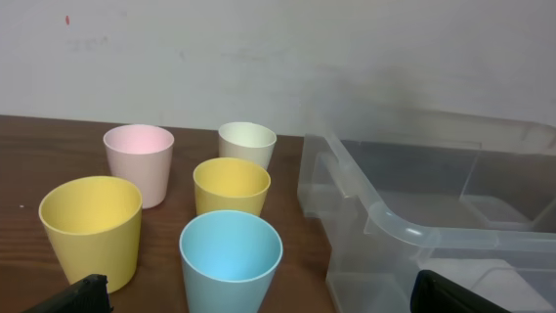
By how much should the gripper move forward to bring its tips level with the ribbed yellow cup seen at x=90, y=209? -> 17.6 centimeters
Is the target, the blue cup seen at x=231, y=244, left or right of where the fingers are? -> left
How big is the sideways gap from the hand to the ribbed yellow cup seen at x=90, y=209, and which way? -> left 15.0 centimeters
